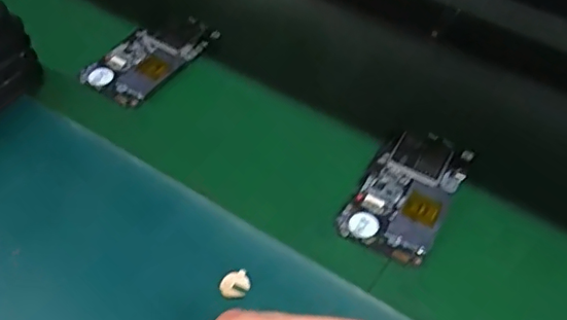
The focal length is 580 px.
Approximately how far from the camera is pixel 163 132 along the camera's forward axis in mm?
542

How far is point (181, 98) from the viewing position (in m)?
0.536

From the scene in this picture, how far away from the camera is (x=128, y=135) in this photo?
52.7 centimetres

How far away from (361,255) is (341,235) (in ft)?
0.065

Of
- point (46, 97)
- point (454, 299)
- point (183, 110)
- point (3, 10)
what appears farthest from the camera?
point (183, 110)

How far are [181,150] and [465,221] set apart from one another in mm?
279

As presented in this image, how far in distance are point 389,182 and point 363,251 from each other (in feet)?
0.209

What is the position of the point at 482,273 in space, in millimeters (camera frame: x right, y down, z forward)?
(133, 76, 386)

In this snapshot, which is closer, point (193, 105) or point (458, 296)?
point (458, 296)

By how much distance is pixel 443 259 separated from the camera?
0.391 m

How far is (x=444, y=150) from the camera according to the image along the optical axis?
1.501 feet

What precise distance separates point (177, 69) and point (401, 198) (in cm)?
22.1

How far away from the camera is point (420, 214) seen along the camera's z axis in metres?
0.413

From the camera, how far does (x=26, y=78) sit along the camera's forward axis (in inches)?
17.86

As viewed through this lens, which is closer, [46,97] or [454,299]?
[454,299]

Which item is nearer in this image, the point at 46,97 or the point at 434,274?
the point at 434,274

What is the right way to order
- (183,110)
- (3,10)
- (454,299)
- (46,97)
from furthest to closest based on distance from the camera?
(183,110)
(46,97)
(3,10)
(454,299)

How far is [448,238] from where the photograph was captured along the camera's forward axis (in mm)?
400

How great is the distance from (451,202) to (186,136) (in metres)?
0.261

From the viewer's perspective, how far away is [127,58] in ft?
1.661

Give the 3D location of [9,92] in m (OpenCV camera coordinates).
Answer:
(-0.213, -0.053, 0.446)

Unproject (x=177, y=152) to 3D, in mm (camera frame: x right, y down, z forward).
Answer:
(-103, -7, 561)

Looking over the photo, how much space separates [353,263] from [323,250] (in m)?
0.022
